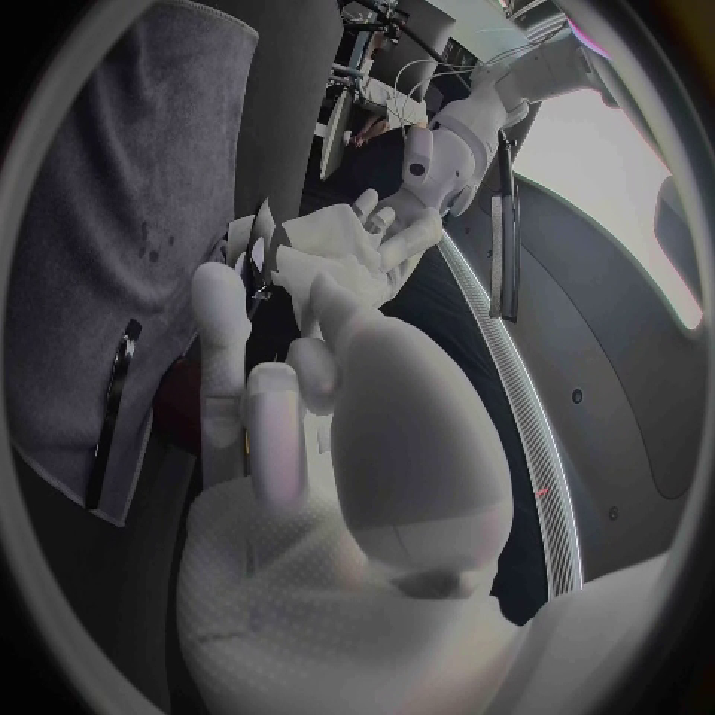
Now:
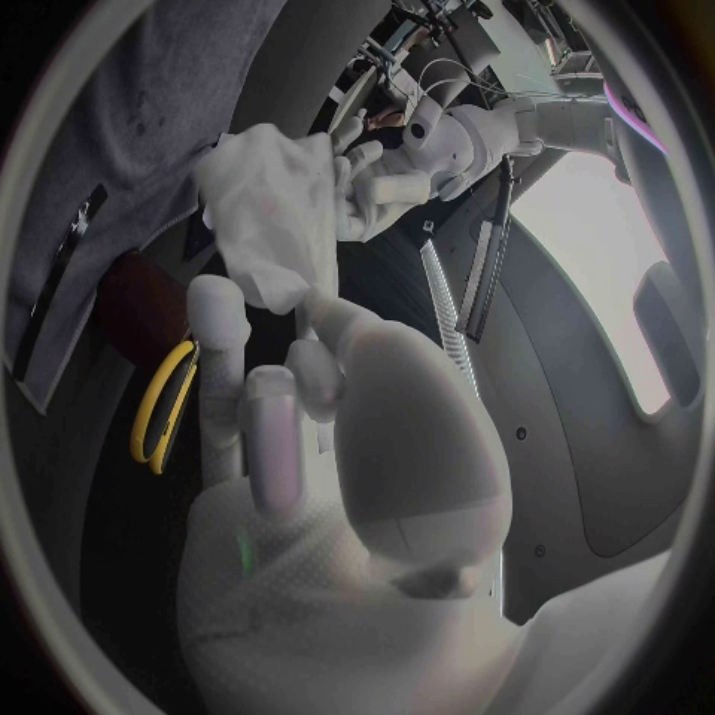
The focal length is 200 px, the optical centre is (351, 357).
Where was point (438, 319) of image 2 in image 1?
[471, 307]
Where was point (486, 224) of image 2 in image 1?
[495, 198]
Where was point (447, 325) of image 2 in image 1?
[482, 312]
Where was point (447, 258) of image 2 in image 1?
[464, 241]
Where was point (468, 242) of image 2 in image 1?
[481, 216]
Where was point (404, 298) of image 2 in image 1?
[433, 298]
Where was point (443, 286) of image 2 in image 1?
[467, 272]
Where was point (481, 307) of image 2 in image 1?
[511, 285]
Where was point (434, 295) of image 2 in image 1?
[461, 283]
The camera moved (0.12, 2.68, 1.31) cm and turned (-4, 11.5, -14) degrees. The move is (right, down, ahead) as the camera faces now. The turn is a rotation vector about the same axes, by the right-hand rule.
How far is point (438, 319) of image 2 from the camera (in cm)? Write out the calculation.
In image 1: (471, 307)
Lens distortion: too large to triangulate
Depth ≈ 173.6 cm
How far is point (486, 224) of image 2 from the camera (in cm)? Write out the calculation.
In image 1: (495, 198)
Lens distortion: too large to triangulate
Depth ≈ 56.6 cm
